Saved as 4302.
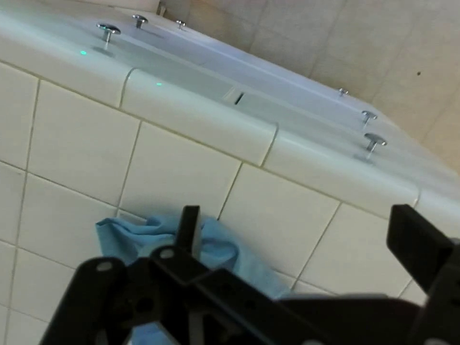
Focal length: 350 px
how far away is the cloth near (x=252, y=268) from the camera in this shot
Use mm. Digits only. 352
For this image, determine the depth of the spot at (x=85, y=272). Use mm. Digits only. 105
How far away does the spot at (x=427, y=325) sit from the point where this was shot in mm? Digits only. 75
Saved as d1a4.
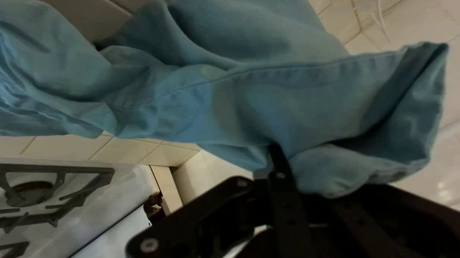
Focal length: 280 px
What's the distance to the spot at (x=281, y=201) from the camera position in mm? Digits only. 99
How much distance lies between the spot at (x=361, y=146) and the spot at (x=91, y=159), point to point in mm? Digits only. 533
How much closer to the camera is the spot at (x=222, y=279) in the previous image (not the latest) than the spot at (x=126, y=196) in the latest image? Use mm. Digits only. 582
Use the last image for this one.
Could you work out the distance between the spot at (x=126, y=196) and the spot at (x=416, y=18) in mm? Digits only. 716
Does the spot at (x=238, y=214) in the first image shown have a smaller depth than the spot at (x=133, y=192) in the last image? yep
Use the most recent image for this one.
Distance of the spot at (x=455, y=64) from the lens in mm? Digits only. 445
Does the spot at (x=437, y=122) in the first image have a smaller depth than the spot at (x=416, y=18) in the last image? nope
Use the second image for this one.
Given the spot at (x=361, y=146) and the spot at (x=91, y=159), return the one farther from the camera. spot at (x=91, y=159)
